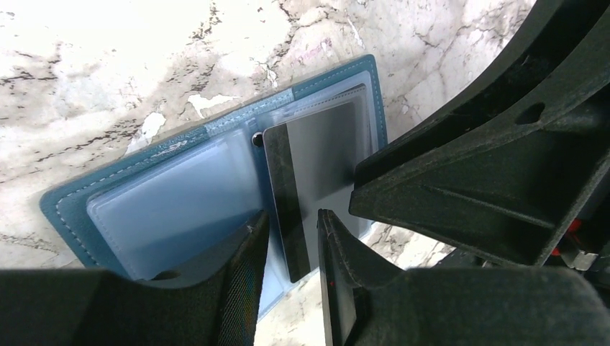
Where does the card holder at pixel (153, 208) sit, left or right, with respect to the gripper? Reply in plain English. My answer: left.
